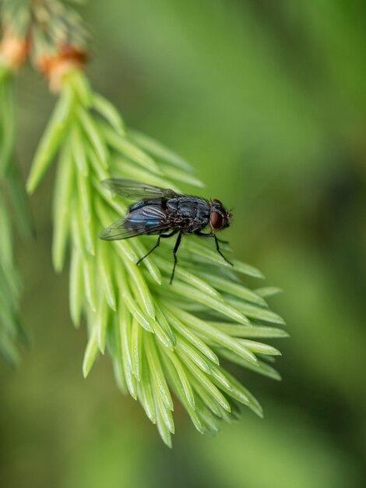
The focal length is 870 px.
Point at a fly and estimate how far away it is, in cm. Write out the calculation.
Pixel: (164, 216)
Opposite edges: (102, 182), (228, 225)
Size in pixels = √((228 − 102)² + (225 − 182)²) = 133 px
Real size ≈ 1.1 cm
Depth = focal length × real size ÷ size in pixels = 870 × 1.1 ÷ 133 = 7.2 cm
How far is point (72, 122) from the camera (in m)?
0.064
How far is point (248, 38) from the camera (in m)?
0.091
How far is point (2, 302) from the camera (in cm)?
6.4
